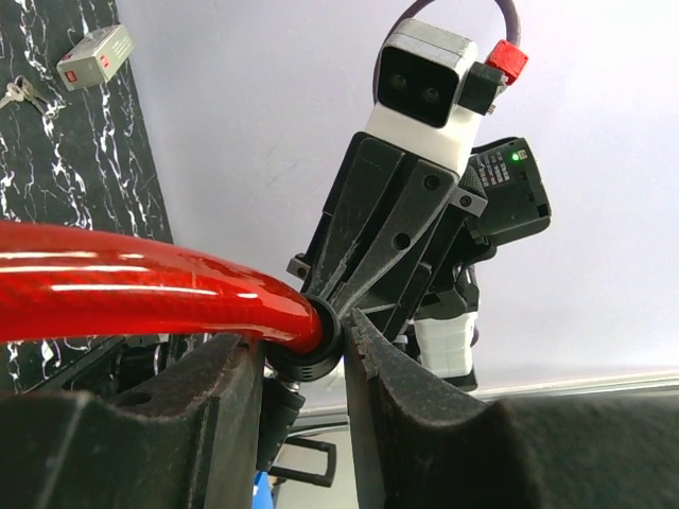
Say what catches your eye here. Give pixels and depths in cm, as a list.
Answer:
- small grey box (94, 56): 52.8 cm

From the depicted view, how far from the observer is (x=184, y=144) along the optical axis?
0.77 metres

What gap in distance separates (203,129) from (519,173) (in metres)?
0.60

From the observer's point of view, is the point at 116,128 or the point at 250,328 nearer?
the point at 250,328

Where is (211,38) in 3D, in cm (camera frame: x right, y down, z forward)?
(-20.9, -35.3, 73.7)

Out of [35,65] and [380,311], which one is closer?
[380,311]

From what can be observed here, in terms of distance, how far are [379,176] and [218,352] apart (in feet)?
0.52

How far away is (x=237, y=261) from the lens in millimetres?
817

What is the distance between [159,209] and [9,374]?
0.40 metres

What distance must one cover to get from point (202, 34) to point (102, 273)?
2.614 ft

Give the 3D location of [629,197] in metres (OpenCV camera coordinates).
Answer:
(0.454, -0.089, 0.743)

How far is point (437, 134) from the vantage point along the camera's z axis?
248 millimetres

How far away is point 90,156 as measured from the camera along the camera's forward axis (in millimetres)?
577

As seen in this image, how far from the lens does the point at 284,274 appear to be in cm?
82.1

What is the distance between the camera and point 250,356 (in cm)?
10.0

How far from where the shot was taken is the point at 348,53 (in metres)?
0.73

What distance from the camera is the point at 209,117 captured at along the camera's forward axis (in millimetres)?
763

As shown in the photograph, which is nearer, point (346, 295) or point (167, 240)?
point (346, 295)
